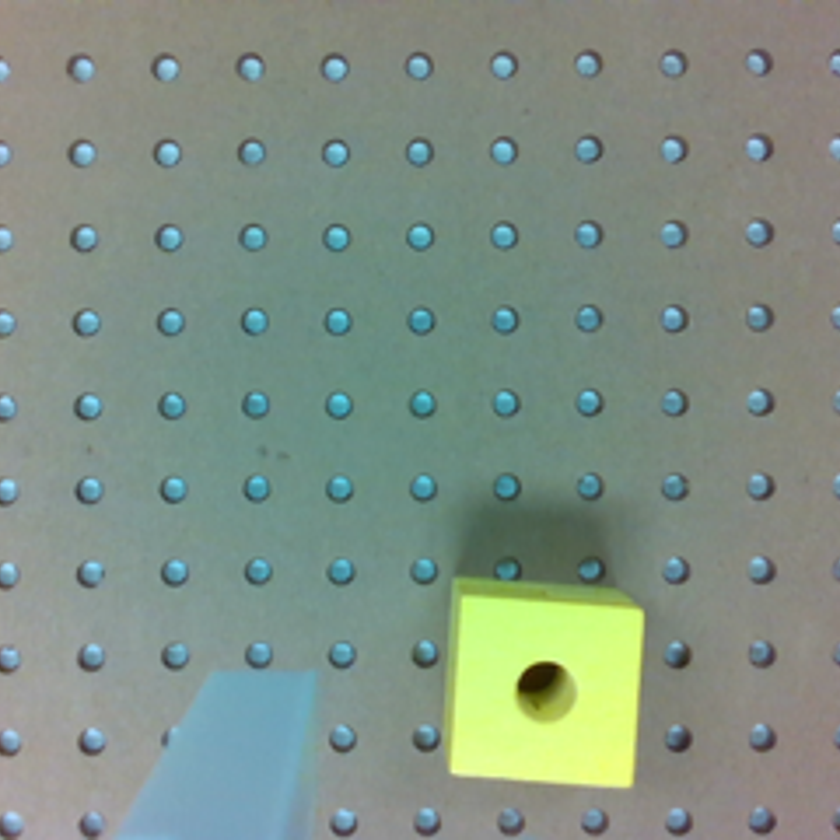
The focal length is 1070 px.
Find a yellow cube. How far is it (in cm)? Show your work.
Position in the image: (544, 656)
Edges: (536, 778), (550, 586)
Size in the image = √((550 - 536)² + (778 - 586)²) = 193 px
True size ≈ 5.2 cm
Depth = focal length · true size / size in the image = 1070 · 5.2 / 193 = 28.8 cm
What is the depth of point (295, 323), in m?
0.324
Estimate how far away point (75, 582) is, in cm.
32.5
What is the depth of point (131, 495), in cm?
32.5
